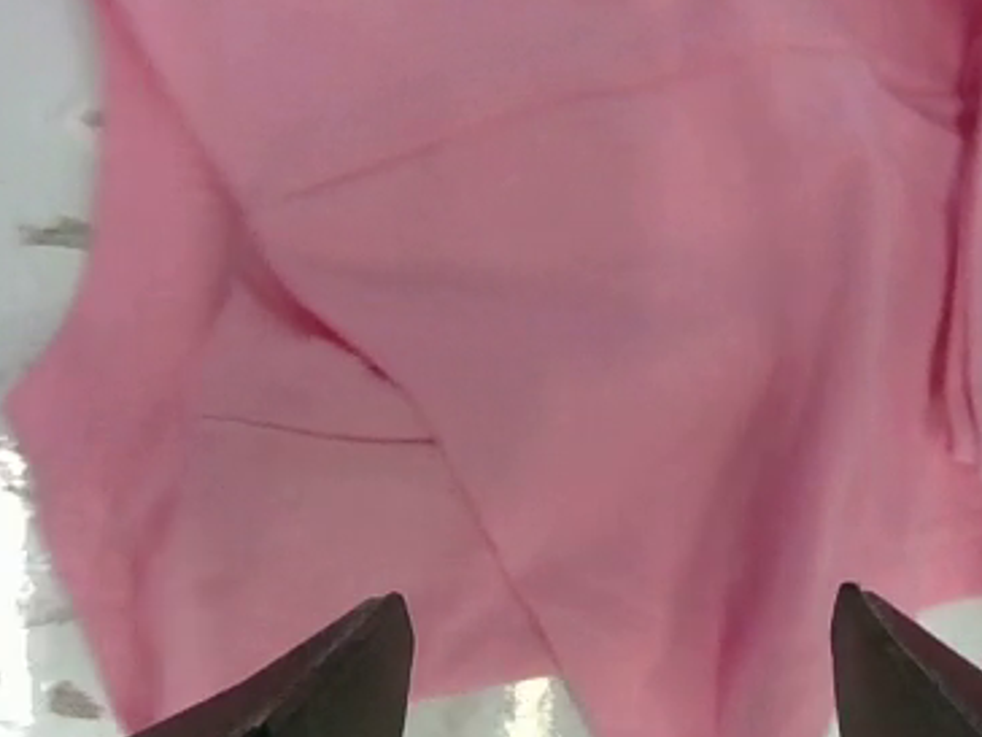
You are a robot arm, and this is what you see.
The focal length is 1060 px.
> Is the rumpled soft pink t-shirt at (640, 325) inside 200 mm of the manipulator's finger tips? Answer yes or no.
yes
